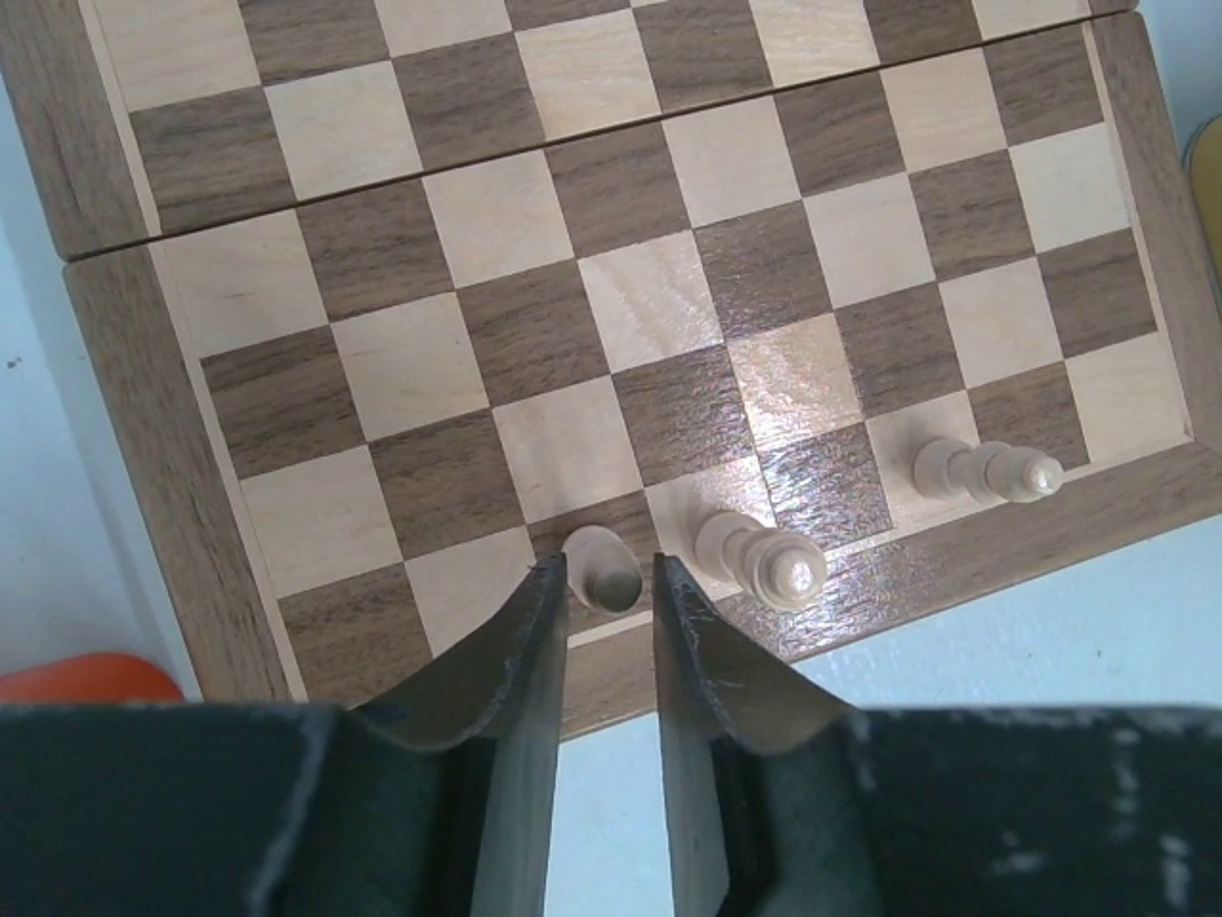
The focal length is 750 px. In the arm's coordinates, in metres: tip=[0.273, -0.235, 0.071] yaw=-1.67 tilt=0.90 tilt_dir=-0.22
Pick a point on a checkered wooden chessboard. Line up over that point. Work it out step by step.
Checkered wooden chessboard: at (642, 329)
Where the gripper would land: (594, 541)
Gap right in the image ≈ 0.014 m
Gap up in the image ≈ 0.052 m
Image right, in the arm's axes = (cos(yaw), sin(yaw)) = (cos(-1.67), sin(-1.67)) = (-0.099, -0.995)
Image up, in the arm's axes = (-sin(yaw), cos(yaw)) = (0.995, -0.099)
Move = gap right × image right + gap up × image up = 0.014 × (-0.099, -0.995) + 0.052 × (0.995, -0.099) = (0.050, -0.019) m
New position = tip + move = (0.273, -0.235) + (0.050, -0.019) = (0.323, -0.254) m
Length of the move = √(0.050² + (-0.019)²) = 0.053 m
Lined up before the move (within 0.02 m)? 0.053 ≥ 0.02, so no
